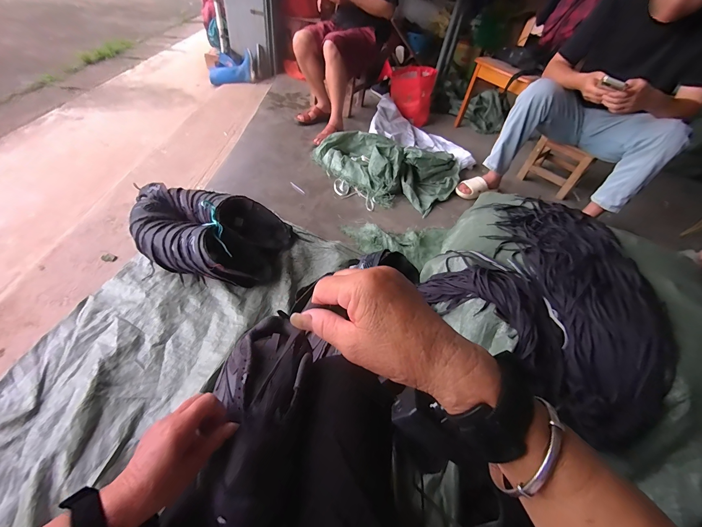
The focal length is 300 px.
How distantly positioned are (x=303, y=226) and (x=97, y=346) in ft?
2.61

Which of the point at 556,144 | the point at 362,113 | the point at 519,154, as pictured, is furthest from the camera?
the point at 362,113

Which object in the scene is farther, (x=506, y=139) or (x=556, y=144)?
(x=556, y=144)

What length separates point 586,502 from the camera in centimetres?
16.4

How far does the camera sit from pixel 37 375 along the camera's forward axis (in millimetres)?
769

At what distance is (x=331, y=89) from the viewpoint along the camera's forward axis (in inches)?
67.76

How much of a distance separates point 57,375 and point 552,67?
7.101ft

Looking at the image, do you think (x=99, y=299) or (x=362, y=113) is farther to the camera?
(x=362, y=113)

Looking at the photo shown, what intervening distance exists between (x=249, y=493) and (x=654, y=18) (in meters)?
1.85

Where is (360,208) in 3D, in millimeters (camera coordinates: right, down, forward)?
(45, -264, 1433)

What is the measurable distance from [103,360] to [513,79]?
92.92 inches

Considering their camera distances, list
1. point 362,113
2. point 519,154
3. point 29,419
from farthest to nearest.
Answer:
1. point 362,113
2. point 519,154
3. point 29,419

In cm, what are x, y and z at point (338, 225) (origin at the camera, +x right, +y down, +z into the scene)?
(-5.6, -16.5, 131.6)

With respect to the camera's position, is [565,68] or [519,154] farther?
[519,154]

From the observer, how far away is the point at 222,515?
319 millimetres

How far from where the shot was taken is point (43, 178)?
1.35 metres

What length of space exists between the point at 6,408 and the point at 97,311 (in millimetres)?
279

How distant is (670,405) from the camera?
2.031 feet

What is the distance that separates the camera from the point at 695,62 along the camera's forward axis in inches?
44.84

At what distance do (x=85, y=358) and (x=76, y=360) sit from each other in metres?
0.02

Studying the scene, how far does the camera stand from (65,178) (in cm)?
135.9

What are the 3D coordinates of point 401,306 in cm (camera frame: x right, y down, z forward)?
(3.4, 2.9, 19.7)

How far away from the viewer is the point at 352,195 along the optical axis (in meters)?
1.50
